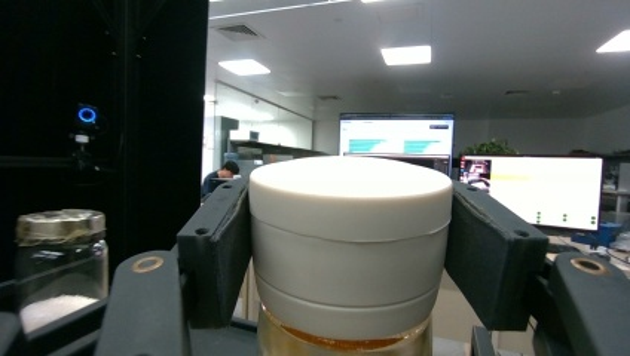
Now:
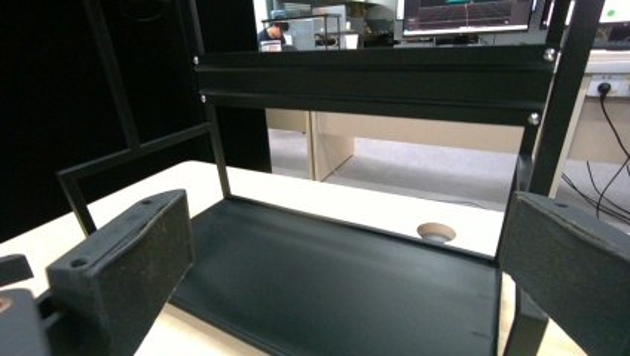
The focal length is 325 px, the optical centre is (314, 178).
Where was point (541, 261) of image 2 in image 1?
on the gripper
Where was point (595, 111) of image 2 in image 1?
hidden
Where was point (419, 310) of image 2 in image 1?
out of view
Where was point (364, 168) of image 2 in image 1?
hidden
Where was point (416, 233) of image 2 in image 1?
out of view
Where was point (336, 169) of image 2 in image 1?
hidden
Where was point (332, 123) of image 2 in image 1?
hidden
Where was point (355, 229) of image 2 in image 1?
out of view
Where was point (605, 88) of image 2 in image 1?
hidden
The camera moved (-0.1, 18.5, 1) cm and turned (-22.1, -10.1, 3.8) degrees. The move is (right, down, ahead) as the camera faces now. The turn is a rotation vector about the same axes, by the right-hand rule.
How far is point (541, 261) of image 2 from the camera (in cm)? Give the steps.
Same point in image 1: it moves with the camera, so can't triangulate
Depth by eye ≈ 8.0 cm
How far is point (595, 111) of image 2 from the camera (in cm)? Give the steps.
Same point in image 1: hidden, so can't triangulate
Depth by eye ≈ 119.1 cm
